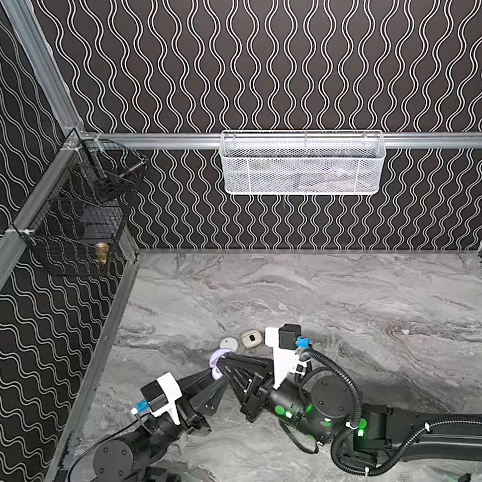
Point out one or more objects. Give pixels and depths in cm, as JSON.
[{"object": "brass object in basket", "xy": [101, 247], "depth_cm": 83.7}]
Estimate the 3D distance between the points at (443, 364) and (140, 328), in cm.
83.4
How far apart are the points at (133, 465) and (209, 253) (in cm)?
80.3
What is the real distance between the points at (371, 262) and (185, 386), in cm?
79.2
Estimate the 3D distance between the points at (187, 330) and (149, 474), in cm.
50.3
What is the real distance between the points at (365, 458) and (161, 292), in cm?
82.4
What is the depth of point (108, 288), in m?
1.139
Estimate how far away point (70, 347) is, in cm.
93.0
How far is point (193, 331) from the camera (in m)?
1.040
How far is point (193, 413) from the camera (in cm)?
57.1
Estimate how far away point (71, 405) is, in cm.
94.3
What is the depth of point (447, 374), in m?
0.956
